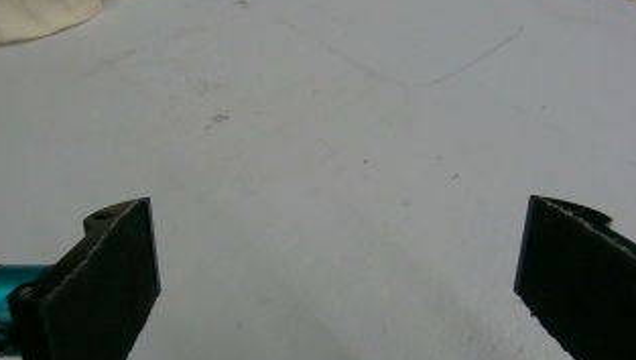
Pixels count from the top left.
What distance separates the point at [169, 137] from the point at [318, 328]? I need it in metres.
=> roughly 0.130 metres
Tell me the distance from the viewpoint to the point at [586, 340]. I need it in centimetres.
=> roughly 8.1 centimetres
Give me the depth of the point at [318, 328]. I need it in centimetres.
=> roughly 15.8 centimetres
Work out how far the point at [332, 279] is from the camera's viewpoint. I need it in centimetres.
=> roughly 17.4 centimetres
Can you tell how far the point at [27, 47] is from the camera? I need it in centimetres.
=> roughly 28.8 centimetres
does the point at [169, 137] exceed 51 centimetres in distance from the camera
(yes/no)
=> no
